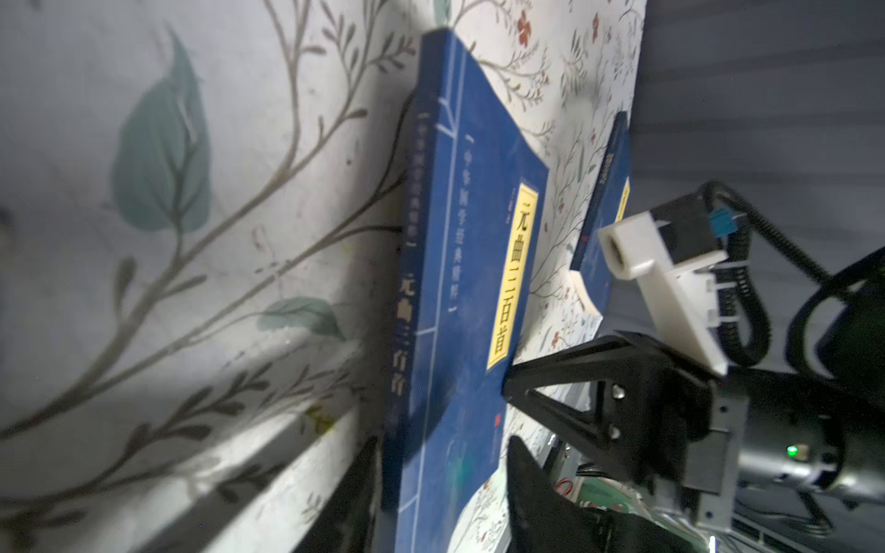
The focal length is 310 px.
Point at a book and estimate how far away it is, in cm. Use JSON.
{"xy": [588, 269], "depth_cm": 33.0}
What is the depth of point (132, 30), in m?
0.051
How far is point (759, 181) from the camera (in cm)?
37.7
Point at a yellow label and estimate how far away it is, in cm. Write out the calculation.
Pixel: (527, 198)
Opposite edges: (498, 361), (528, 187)
Span in pixels = sqrt((528 - 498)^2 + (361 - 187)^2) = 177 px
Physical span ≈ 8.4 cm
Depth = focal length * physical span / span in pixels = 310 * 8.4 / 177 = 14.7 cm
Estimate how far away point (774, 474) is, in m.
0.144
